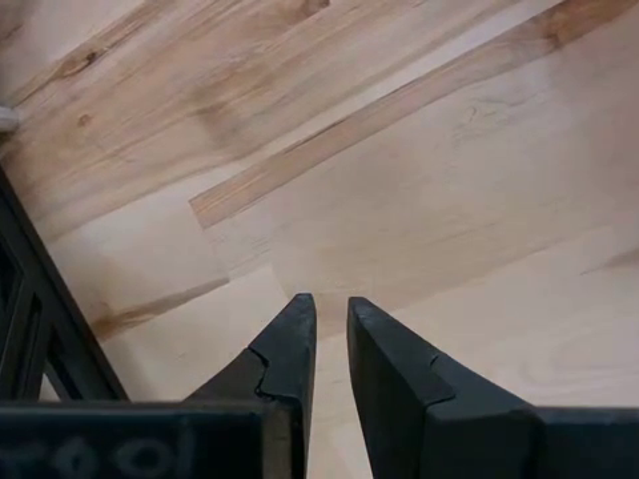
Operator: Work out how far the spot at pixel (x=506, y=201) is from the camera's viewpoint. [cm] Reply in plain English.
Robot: I'd estimate 18.7 cm.
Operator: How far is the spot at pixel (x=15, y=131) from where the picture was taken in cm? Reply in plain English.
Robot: Around 20.8 cm.
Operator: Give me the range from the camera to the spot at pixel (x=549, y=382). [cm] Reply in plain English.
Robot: I'd say 19.7 cm.
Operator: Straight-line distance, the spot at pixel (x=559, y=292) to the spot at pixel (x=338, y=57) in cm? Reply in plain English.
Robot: The distance is about 13.8 cm.
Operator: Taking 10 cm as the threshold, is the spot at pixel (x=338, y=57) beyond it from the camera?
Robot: Yep
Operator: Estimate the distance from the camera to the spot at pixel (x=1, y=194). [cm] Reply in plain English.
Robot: About 20.5 cm from the camera.
